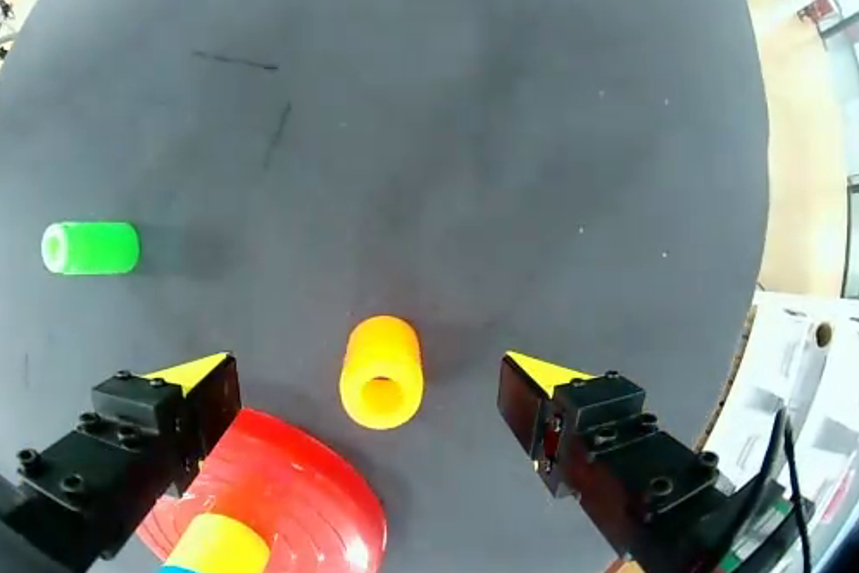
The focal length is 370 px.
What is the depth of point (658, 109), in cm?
15.8
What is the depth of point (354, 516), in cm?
14.0
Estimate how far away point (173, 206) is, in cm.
16.8
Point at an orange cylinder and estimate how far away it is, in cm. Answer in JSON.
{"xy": [380, 373], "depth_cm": 11.2}
